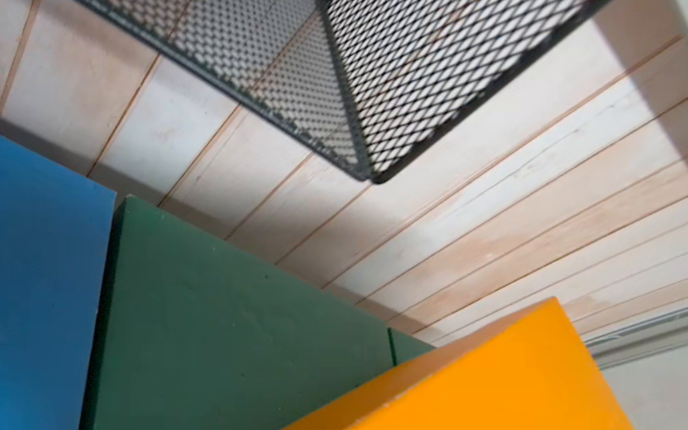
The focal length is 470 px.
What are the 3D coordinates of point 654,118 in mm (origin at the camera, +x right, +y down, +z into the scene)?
(229, -63, 456)

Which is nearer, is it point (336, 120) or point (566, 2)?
point (566, 2)

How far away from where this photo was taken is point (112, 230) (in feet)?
0.84

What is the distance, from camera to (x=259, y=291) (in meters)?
0.31

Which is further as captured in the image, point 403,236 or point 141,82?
point 403,236

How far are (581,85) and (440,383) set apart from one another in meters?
0.29

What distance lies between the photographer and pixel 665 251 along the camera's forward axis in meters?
0.63

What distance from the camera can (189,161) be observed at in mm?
361

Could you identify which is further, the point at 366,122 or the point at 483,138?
the point at 483,138

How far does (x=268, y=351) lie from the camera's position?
0.29m

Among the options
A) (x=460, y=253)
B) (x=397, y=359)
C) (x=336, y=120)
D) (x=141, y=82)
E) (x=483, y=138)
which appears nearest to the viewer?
(x=336, y=120)

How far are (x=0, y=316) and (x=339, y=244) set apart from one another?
35.3cm

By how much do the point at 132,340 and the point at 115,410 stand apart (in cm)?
3.7

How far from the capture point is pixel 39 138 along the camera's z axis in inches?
12.01

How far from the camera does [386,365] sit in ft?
1.25

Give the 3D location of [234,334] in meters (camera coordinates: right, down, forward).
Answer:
(-0.067, 0.069, 0.278)

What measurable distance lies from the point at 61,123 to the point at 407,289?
1.393ft

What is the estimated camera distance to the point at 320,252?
50.0cm

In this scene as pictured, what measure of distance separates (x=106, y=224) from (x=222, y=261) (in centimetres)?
8.2

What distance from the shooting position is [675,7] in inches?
12.37

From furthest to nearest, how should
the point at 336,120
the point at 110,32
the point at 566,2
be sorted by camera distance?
the point at 110,32, the point at 336,120, the point at 566,2

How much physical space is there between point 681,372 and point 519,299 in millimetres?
262

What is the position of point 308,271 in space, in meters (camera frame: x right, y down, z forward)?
(-0.040, 0.059, 0.519)
